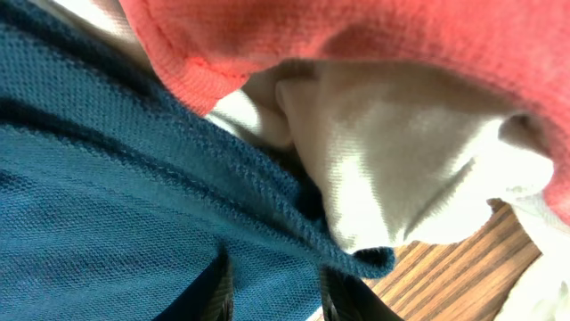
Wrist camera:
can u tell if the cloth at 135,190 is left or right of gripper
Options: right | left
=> left
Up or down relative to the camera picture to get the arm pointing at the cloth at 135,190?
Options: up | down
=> up
